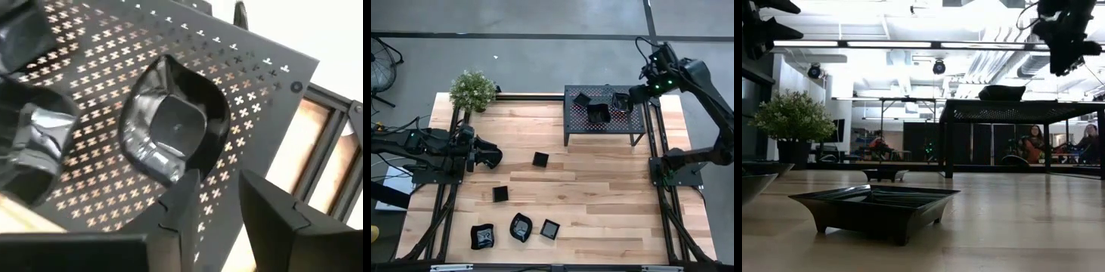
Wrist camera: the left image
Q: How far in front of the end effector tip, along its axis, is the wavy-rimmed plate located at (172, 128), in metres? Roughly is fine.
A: 0.09m.
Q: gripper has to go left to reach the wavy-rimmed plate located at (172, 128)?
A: Yes.
